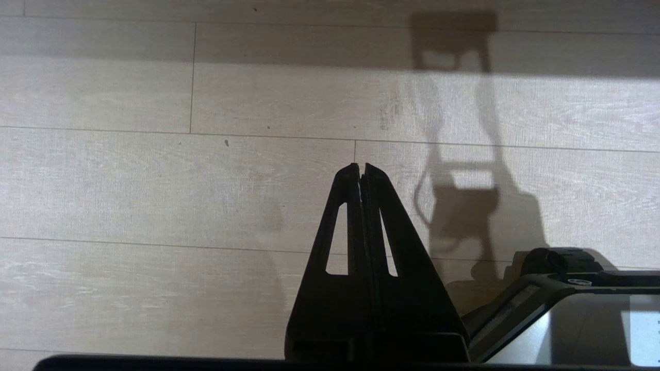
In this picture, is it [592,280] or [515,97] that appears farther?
[515,97]

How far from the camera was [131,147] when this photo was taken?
58.7 centimetres

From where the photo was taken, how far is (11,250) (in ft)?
1.944

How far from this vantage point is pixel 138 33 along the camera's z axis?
1.917 feet

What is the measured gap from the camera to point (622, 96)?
0.562m

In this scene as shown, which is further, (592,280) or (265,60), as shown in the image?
(265,60)

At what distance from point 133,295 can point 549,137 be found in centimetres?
77.0

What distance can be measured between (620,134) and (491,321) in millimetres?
430

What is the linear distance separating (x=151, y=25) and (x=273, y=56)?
0.728 ft

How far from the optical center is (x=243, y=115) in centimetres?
58.1

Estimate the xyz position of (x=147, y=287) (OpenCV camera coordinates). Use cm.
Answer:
(-32.4, 17.4, 58.6)

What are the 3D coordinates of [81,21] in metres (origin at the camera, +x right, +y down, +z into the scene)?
(-0.442, -0.292, 0.586)

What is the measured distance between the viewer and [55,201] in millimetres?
590

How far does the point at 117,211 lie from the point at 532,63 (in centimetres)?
76.0

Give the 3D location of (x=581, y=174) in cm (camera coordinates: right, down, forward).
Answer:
(42.2, -2.2, 56.6)

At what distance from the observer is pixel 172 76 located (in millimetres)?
584

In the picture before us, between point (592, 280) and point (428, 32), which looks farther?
point (428, 32)

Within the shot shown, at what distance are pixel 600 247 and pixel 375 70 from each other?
484 mm

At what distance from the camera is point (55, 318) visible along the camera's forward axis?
59.1 centimetres

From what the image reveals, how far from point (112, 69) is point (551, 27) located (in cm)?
75.9

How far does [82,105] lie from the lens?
0.588 meters
